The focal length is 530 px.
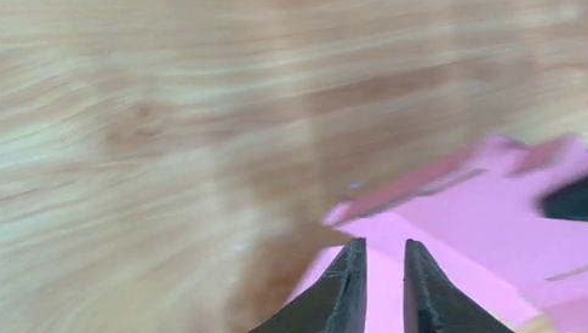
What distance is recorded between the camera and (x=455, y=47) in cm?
35.1

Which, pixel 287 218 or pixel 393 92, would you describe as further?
pixel 393 92

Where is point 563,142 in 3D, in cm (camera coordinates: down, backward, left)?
(-1.1, -20.7, -11.4)

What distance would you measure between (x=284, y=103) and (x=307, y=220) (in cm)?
6.9

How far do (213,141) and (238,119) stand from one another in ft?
0.059

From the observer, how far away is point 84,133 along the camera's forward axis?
0.888 ft

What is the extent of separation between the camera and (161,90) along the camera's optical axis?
284 mm

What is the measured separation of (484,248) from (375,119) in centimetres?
10.6

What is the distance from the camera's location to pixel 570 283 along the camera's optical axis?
280 millimetres

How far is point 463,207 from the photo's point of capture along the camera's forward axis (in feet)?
0.817

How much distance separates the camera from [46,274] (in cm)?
26.4

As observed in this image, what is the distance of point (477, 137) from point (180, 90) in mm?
200

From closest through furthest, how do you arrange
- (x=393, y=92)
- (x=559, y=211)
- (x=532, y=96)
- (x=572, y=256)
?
(x=559, y=211) → (x=572, y=256) → (x=393, y=92) → (x=532, y=96)

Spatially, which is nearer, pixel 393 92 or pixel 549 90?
pixel 393 92

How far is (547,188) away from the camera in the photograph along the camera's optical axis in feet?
0.741

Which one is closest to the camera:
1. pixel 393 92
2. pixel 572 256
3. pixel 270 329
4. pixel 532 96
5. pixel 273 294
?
pixel 270 329

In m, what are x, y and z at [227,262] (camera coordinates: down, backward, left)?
(0.052, -0.293, 0.035)

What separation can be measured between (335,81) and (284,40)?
38 millimetres

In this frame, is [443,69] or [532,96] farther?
[532,96]

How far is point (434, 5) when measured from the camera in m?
0.345

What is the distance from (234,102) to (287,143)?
0.037 meters

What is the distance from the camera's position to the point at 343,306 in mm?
94

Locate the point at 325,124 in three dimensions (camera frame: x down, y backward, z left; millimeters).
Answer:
(-25, -315, -20)
